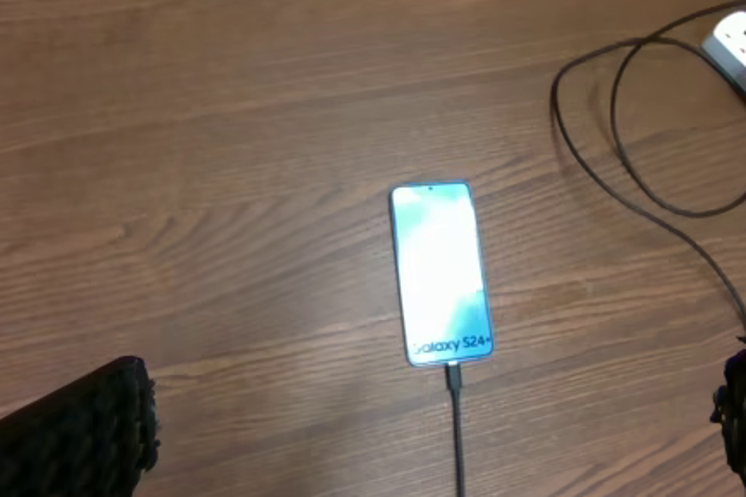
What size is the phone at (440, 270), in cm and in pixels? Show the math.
Physical size ≈ 15.7 cm
Edges: (431, 183), (451, 361)
Apparent size = √((451 − 431)² + (361 − 183)²) = 179 px
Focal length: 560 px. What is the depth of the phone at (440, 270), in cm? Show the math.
Depth = focal length × physical size ÷ apparent size = 560 × 15.7 ÷ 179 = 49.1 cm
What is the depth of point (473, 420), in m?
0.47
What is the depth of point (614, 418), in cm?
49.1
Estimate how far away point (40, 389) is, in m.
0.42
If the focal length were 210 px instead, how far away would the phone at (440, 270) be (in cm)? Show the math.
Depth = focal length × physical size ÷ apparent size = 210 × 15.7 ÷ 179 = 18.4 cm
